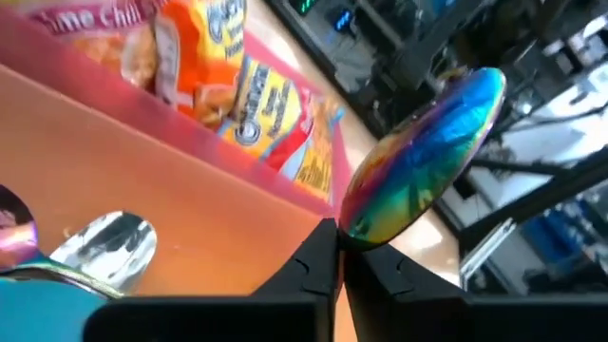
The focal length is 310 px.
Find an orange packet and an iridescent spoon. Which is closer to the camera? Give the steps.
Orange packet: at (199, 25), depth ≈ 18.6 cm
Iridescent spoon: at (416, 161), depth ≈ 6.9 cm
Compare the depths: 6.9 < 18.6
Answer: iridescent spoon
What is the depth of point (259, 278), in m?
0.216
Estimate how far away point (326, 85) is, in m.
0.630
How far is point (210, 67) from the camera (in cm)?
20.7
